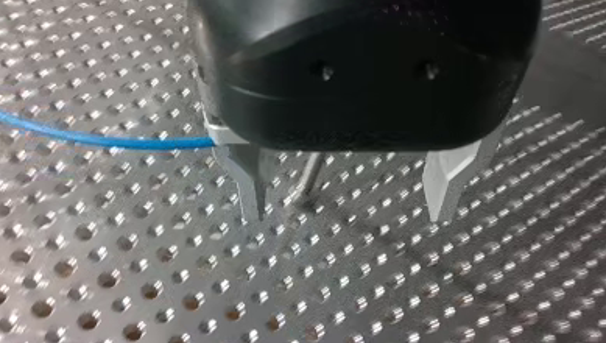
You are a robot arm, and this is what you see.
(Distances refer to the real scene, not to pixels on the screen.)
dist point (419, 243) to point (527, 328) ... 74 millimetres
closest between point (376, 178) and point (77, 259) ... point (77, 259)
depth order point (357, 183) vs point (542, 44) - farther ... point (542, 44)
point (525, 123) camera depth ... 375 millimetres
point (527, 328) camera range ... 262 millimetres
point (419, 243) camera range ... 280 millimetres
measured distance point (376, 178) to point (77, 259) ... 176 millimetres
